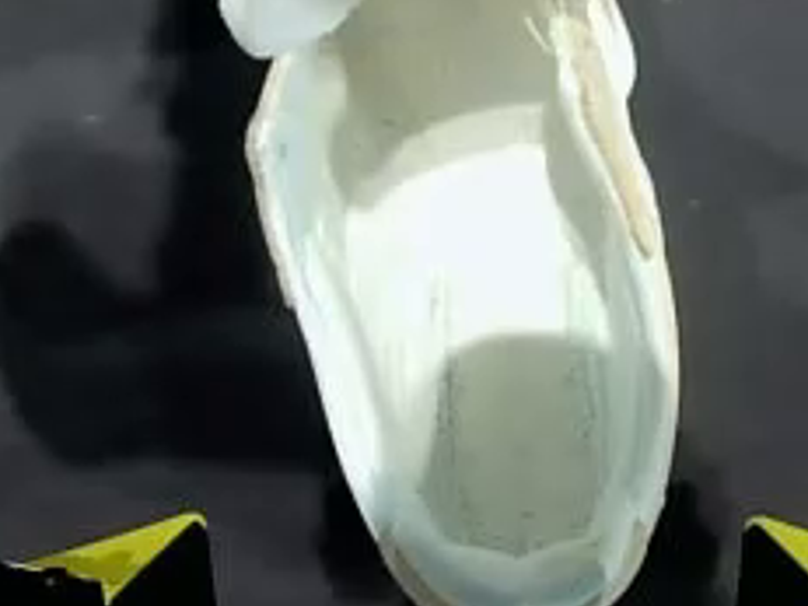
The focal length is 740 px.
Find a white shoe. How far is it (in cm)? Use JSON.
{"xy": [456, 197], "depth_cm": 22.9}
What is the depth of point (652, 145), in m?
0.26
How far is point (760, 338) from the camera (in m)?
0.25
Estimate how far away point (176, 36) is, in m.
0.28
